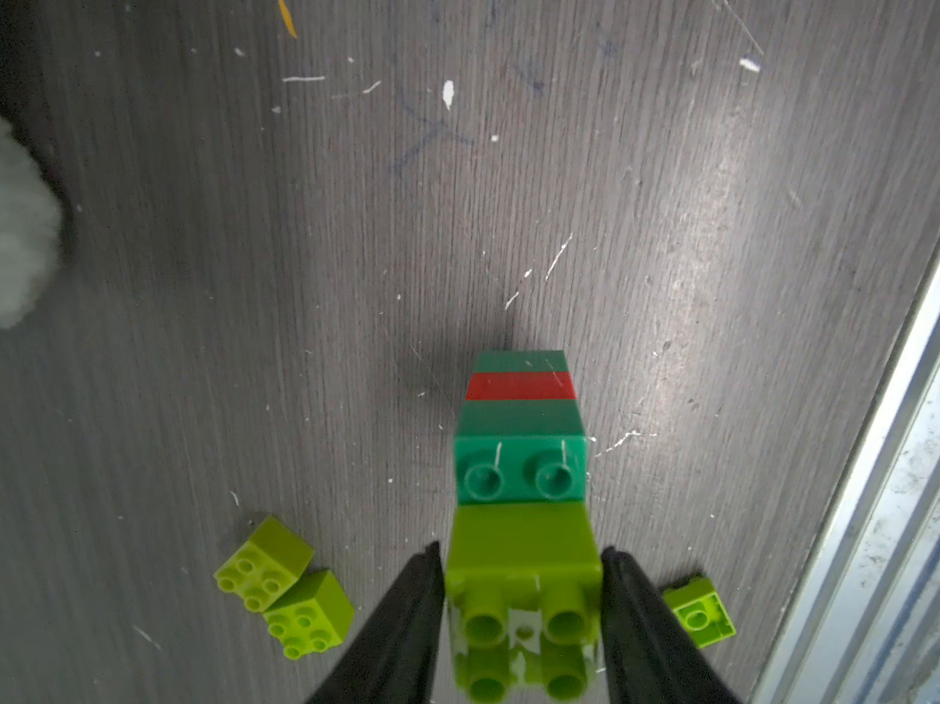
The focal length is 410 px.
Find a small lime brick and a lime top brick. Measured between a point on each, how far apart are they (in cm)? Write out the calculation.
Small lime brick: at (697, 611), depth ≈ 22.0 cm
Lime top brick: at (519, 602), depth ≈ 8.1 cm
Difference in the image plane ≈ 13.0 cm
Depth difference = 22.0 − 8.1 = 13.9 cm
Total distance = √(difference in the image plane² + depth difference²) = √(13.0² + 13.9²) = 19.0 cm
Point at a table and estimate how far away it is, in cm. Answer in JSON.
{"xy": [238, 252], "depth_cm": 17.9}
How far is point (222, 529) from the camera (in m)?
0.223
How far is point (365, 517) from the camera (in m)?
0.219
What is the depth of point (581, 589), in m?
0.081
